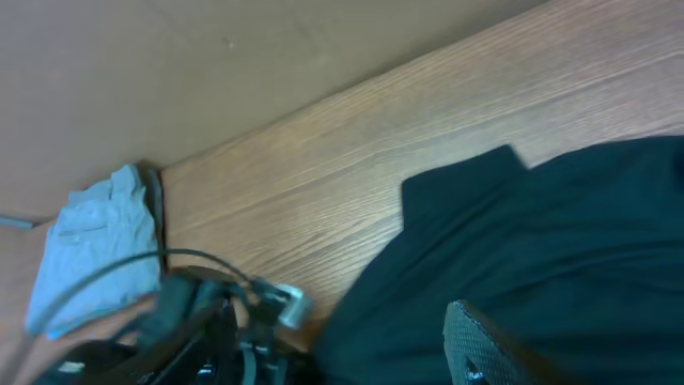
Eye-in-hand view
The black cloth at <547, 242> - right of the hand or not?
yes
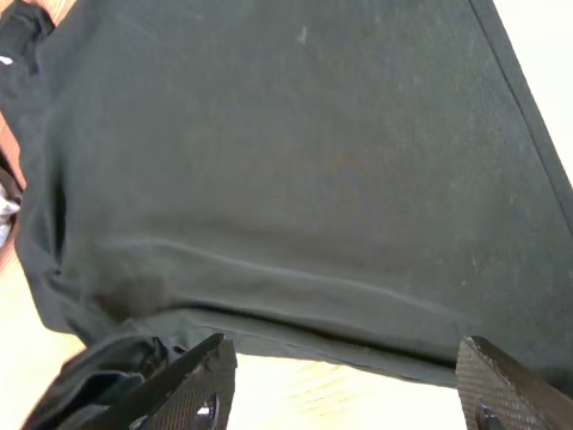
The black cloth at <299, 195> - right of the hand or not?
no
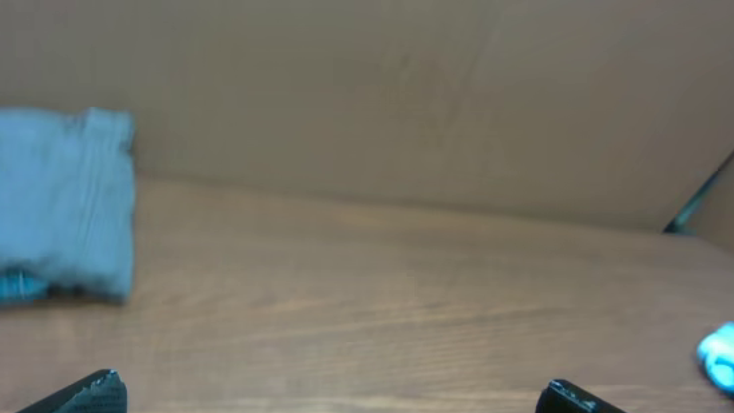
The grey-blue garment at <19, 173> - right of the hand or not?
no
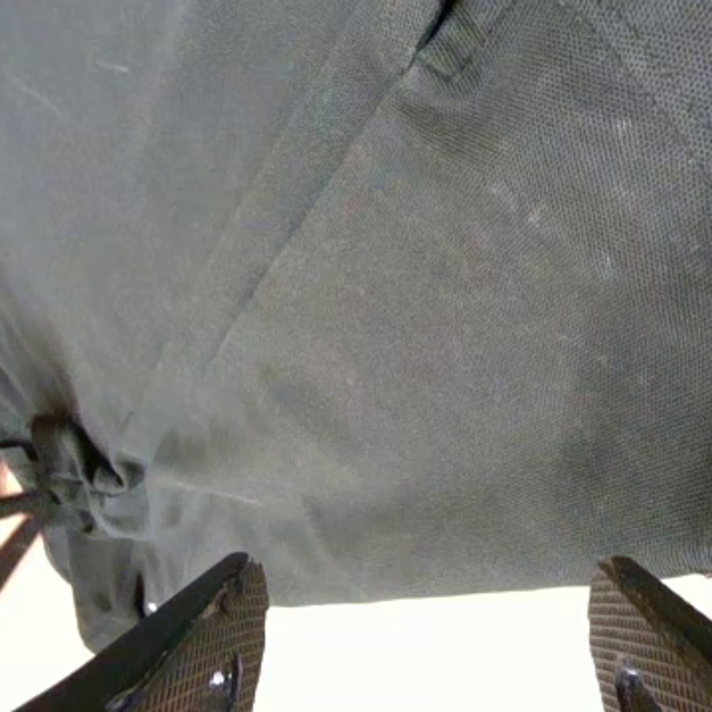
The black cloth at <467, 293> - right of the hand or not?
yes
